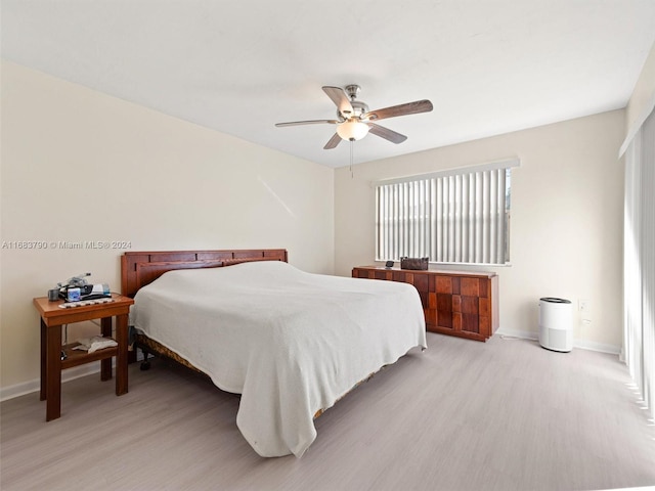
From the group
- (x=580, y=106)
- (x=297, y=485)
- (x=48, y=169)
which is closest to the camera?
(x=297, y=485)

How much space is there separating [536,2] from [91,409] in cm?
387

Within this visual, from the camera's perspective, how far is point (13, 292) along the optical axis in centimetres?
229

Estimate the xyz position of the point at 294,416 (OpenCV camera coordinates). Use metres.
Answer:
(-0.18, 0.94, 1.61)

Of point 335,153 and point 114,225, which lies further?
point 335,153

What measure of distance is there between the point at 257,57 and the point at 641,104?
3.05 meters

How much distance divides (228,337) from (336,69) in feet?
6.98

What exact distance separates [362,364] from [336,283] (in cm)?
112

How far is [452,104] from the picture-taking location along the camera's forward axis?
2920mm

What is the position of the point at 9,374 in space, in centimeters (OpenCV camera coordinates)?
(-247, 101, 229)

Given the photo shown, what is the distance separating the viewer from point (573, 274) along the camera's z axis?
11.0 ft

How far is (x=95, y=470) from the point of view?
1.54 m

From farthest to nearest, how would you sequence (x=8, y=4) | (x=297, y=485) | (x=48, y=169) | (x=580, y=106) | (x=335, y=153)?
(x=335, y=153) > (x=580, y=106) > (x=48, y=169) > (x=8, y=4) > (x=297, y=485)

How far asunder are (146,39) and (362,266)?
12.8 ft

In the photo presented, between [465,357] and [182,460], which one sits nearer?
[182,460]

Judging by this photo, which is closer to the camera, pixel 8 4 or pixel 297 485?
pixel 297 485

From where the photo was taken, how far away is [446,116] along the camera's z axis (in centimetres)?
319

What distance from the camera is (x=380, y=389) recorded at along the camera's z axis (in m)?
2.42

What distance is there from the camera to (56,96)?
249cm

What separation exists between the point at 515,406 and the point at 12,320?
3.85 metres

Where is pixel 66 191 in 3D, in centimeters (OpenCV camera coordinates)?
(-226, -46, 254)

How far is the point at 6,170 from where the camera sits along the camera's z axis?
226 centimetres

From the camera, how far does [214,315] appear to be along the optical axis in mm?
2047
